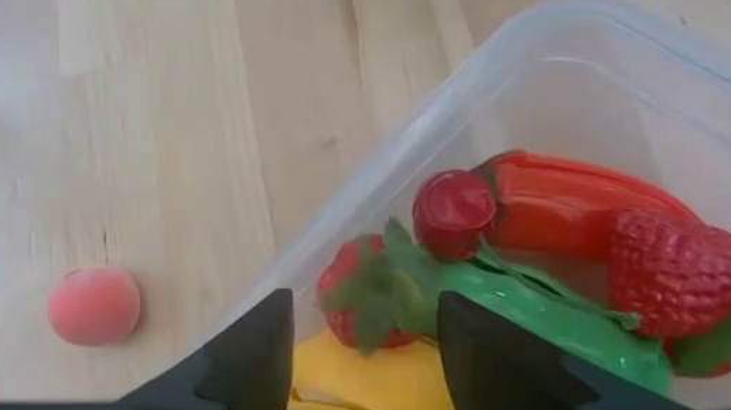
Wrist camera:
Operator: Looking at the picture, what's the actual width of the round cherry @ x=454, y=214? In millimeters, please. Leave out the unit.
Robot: 22
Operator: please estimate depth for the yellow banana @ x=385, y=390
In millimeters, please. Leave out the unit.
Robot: 128
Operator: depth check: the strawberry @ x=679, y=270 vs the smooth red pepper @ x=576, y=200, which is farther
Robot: smooth red pepper
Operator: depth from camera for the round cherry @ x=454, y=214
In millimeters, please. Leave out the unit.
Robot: 129
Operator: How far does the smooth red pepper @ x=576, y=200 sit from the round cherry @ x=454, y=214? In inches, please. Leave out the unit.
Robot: 1.4
